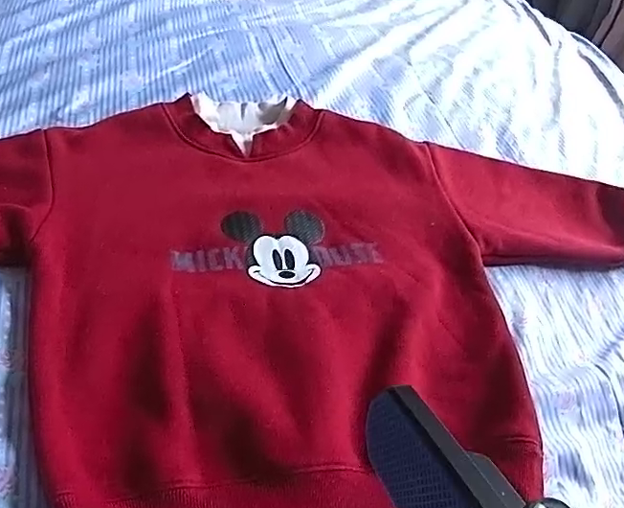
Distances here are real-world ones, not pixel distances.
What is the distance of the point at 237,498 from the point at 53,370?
0.14 m

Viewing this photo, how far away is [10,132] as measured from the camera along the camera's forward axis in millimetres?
492

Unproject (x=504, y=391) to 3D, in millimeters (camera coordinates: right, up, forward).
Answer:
(147, -98, 412)

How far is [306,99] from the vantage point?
0.63m

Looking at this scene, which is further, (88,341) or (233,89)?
(233,89)

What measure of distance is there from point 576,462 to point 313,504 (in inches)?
8.44

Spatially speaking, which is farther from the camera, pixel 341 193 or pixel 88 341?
pixel 341 193

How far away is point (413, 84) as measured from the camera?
0.73 m

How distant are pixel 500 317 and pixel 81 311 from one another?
0.32 meters

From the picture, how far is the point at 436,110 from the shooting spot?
27.58 inches

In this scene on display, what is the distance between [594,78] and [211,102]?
0.76 metres

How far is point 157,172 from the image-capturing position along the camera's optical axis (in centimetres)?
48.9

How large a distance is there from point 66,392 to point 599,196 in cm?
57.7

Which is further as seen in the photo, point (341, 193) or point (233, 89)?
point (233, 89)

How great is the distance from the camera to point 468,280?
19.08 inches

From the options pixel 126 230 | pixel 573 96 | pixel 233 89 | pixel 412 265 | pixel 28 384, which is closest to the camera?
pixel 28 384

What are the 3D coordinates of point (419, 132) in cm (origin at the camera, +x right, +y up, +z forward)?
(12.6, 13.1, 65.1)

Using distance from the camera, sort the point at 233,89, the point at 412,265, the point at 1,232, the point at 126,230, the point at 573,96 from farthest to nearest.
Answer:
1. the point at 573,96
2. the point at 233,89
3. the point at 412,265
4. the point at 126,230
5. the point at 1,232

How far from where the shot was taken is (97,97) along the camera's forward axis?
1.827ft

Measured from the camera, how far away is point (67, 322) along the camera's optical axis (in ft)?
1.19

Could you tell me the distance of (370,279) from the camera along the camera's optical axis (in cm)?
45.7

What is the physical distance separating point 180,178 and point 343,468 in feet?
0.91

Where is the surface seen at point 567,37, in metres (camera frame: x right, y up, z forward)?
(0.609, 0.454, 1.187)
